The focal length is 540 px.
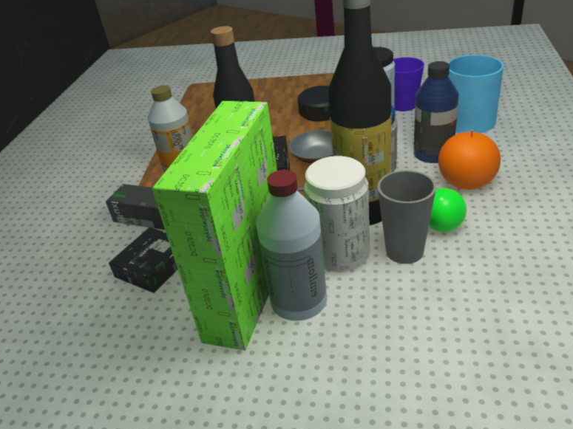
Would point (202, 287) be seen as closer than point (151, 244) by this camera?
Yes

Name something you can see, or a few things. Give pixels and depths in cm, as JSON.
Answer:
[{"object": "jar", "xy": [340, 210], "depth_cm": 60.9}, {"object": "cup", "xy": [406, 215], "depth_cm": 61.7}, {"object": "bowl", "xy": [312, 145], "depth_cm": 91.1}]

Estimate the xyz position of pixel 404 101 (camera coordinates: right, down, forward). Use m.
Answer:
(0.212, -0.203, 0.970)

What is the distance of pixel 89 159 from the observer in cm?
97.5

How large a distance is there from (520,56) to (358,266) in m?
0.712

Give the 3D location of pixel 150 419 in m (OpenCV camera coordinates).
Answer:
(-0.136, 0.205, 0.539)

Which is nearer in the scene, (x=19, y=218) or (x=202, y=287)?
(x=202, y=287)

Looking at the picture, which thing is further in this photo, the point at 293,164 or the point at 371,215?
the point at 293,164

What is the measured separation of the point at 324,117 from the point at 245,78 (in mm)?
236

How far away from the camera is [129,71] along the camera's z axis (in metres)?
1.297

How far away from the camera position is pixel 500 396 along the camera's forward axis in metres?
0.517

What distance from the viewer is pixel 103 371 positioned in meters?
0.593

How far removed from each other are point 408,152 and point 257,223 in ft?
1.303

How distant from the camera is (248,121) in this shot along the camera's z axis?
55.8cm

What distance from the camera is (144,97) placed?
3.816 ft

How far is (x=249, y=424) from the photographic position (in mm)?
523

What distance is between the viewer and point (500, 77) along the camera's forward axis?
85.5cm

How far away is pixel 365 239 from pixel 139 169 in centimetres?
45.5
